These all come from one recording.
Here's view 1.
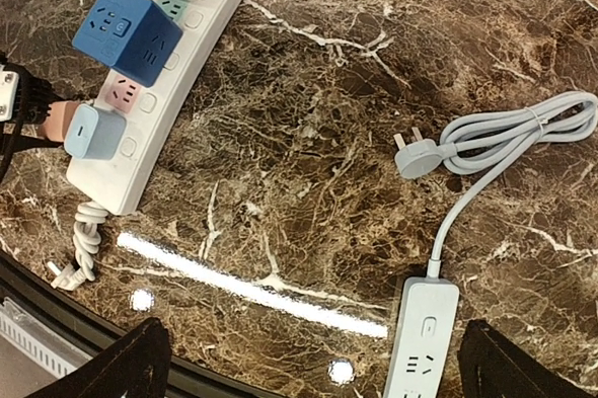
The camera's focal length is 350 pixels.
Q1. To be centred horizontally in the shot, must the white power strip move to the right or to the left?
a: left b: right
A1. b

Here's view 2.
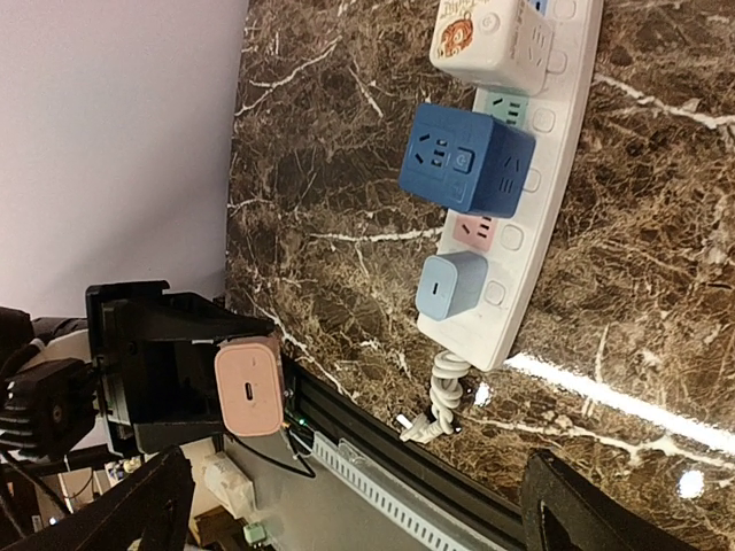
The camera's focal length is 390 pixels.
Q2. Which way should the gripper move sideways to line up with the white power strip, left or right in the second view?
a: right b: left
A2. a

